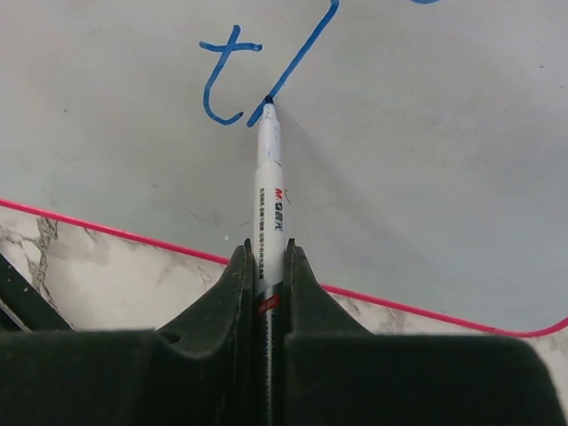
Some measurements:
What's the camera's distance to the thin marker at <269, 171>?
141mm.
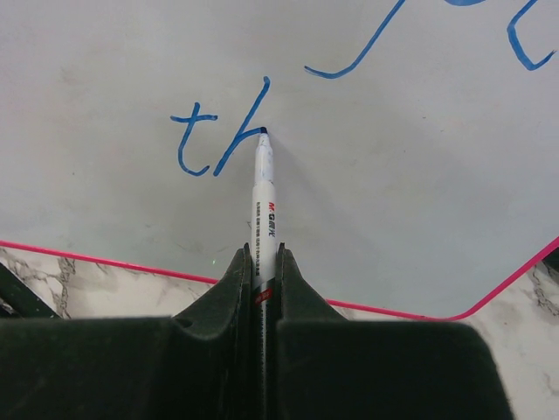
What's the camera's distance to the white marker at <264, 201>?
138mm.
